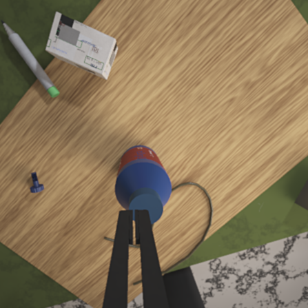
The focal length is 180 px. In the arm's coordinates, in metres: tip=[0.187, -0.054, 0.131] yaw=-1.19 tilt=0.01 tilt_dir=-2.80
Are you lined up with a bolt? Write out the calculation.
Bolt: at (36, 184)
Going straight down, the gripper lands at: (133, 181)
Error right in the picture: about -0.149 m
Error up in the picture: about -0.042 m
Picture right, in the arm's axes = (cos(yaw), sin(yaw)) = (cos(-1.19), sin(-1.19)) = (0.372, -0.928)
Picture up, in the arm's axes = (-sin(yaw), cos(yaw)) = (0.928, 0.372)
Move = error right * picture right + error up * picture up = -0.149 * (0.372, -0.928) + (-0.042) * (0.928, 0.372) = (-0.094, 0.123) m
Target = tip + move = (0.187, -0.054) + (-0.094, 0.123) = (0.093, 0.069) m
Distance to move = sqrt((-0.094)^2 + 0.123^2) = 0.155 m
Lined up (within 0.02 m)? 0.155 >= 0.02, so no
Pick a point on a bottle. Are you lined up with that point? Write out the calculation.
Bottle: at (142, 182)
Going straight down, the gripper lands at: (133, 181)
Error right in the picture: about 0.010 m
Error up in the picture: about 0.000 m
Picture right, in the arm's axes = (cos(yaw), sin(yaw)) = (cos(-1.19), sin(-1.19)) = (0.372, -0.928)
Picture up, in the arm's axes = (-sin(yaw), cos(yaw)) = (0.928, 0.372)
Move = error right * picture right + error up * picture up = 0.010 * (0.372, -0.928) + 0.000 * (0.928, 0.372) = (0.004, -0.009) m
Target = tip + move = (0.187, -0.054) + (0.004, -0.009) = (0.191, -0.063) m
Distance to move = sqrt(0.004^2 + (-0.009)^2) = 0.010 m
Lined up (within 0.02 m)? 0.010 < 0.02, so yes
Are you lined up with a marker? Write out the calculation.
Marker: at (31, 61)
Going straight down, the gripper lands at: (133, 181)
Error right in the picture: about -0.133 m
Error up in the picture: about 0.132 m
Picture right, in the arm's axes = (cos(yaw), sin(yaw)) = (cos(-1.19), sin(-1.19)) = (0.372, -0.928)
Picture up, in the arm's axes = (-sin(yaw), cos(yaw)) = (0.928, 0.372)
Move = error right * picture right + error up * picture up = -0.133 * (0.372, -0.928) + 0.132 * (0.928, 0.372) = (0.073, 0.173) m
Target = tip + move = (0.187, -0.054) + (0.073, 0.173) = (0.260, 0.119) m
Distance to move = sqrt(0.073^2 + 0.173^2) = 0.188 m
Lined up (within 0.02 m)? 0.188 >= 0.02, so no
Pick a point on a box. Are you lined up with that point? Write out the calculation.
Box: at (81, 45)
Going straight down, the gripper lands at: (133, 181)
Error right in the picture: about -0.058 m
Error up in the picture: about 0.142 m
Picture right, in the arm's axes = (cos(yaw), sin(yaw)) = (cos(-1.19), sin(-1.19)) = (0.372, -0.928)
Picture up, in the arm's axes = (-sin(yaw), cos(yaw)) = (0.928, 0.372)
Move = error right * picture right + error up * picture up = -0.058 * (0.372, -0.928) + 0.142 * (0.928, 0.372) = (0.110, 0.107) m
Target = tip + move = (0.187, -0.054) + (0.110, 0.107) = (0.297, 0.053) m
Distance to move = sqrt(0.110^2 + 0.107^2) = 0.153 m
Lined up (within 0.02 m)? 0.153 >= 0.02, so no
